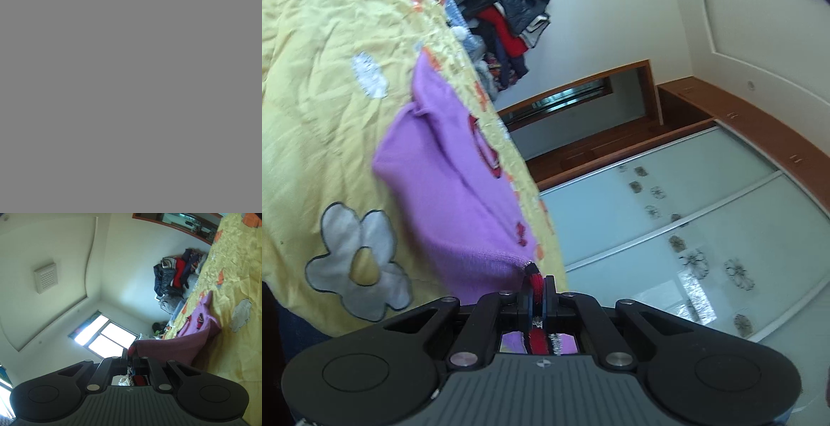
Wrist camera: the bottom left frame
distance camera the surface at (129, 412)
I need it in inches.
It's about 1.6 inches away.
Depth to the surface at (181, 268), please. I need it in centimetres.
Looks like 187.1 centimetres.
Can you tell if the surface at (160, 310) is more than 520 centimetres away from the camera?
No.
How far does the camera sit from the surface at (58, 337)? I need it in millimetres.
It's roughly 2748 millimetres from the lens.
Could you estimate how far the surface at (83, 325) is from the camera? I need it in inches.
It's about 125.1 inches away.
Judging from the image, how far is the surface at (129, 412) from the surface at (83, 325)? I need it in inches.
About 133.3 inches, straight-line.
